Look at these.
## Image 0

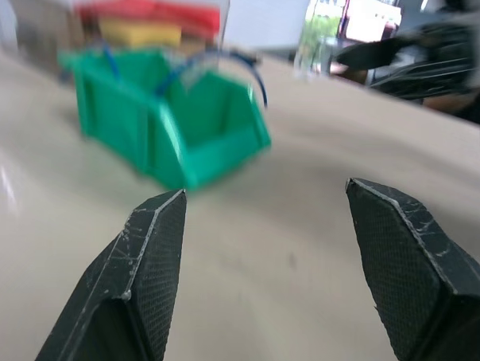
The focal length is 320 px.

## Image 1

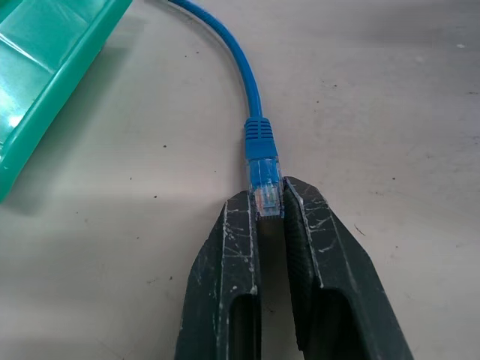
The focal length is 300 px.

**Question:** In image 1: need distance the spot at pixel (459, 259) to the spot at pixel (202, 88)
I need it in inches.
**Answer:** ~4.5 inches.

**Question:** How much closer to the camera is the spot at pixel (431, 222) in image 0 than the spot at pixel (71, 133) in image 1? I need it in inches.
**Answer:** 2.0 inches.

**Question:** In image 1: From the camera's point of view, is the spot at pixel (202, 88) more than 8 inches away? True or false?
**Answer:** False.

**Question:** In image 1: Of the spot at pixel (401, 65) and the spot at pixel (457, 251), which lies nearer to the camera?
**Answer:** The spot at pixel (457, 251).

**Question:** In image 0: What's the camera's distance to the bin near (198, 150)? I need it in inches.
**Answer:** ~10.0 inches.

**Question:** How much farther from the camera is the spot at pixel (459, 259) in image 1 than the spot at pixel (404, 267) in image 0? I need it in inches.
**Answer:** 0.9 inches.

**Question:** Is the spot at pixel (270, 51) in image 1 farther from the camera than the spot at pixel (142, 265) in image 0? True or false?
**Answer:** True.

